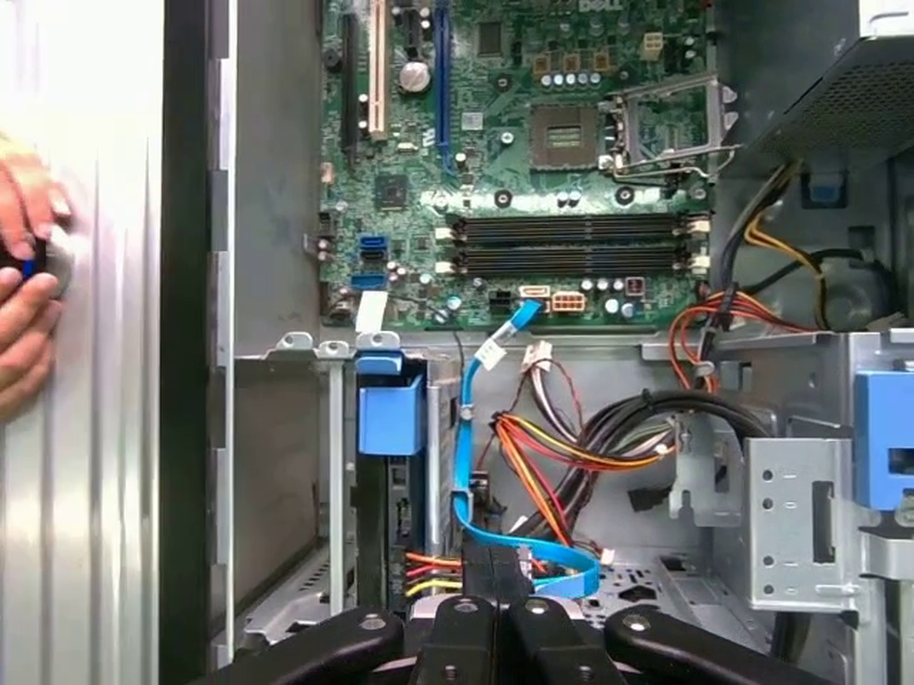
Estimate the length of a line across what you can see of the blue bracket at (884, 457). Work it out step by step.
True span ~ 4.6 cm
Opposite edges: (884, 371), (884, 510)
Apparent span = 510 - 371 = 139 px
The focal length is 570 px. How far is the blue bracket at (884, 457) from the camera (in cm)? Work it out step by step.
Distance from the camera = focal length * true span / apparent span = 570 * 4.6 / 139 = 18.9 cm
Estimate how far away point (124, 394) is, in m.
0.404
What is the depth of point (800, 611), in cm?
19.6
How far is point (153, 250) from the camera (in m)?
0.404
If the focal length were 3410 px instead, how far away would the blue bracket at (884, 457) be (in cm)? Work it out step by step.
Distance from the camera = focal length * true span / apparent span = 3410 * 4.6 / 139 = 112.8 cm
